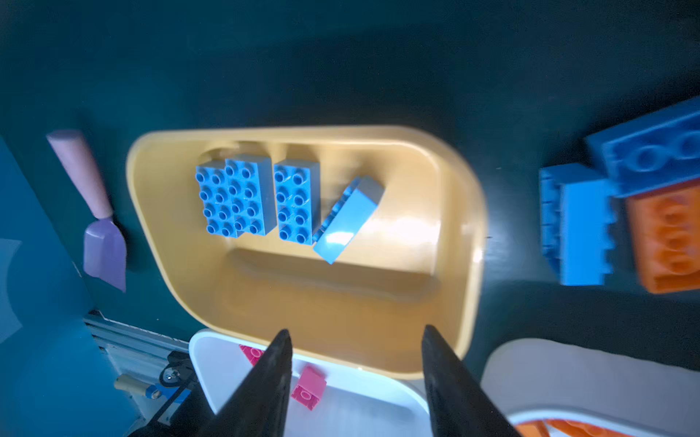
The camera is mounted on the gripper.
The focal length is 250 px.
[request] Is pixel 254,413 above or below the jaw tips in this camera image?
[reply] Below
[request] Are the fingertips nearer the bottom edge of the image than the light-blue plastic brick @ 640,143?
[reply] Yes
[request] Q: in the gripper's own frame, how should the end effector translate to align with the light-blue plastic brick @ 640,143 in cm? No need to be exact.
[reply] 15 cm right, 6 cm up
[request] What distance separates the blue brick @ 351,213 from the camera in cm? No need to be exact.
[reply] About 18 cm
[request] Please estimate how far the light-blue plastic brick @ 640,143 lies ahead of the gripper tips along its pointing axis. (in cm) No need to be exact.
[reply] About 6 cm
